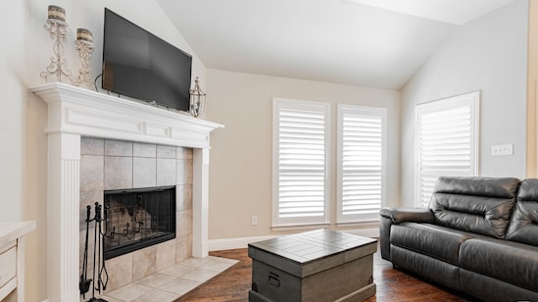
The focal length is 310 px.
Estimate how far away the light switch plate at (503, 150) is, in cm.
362.3
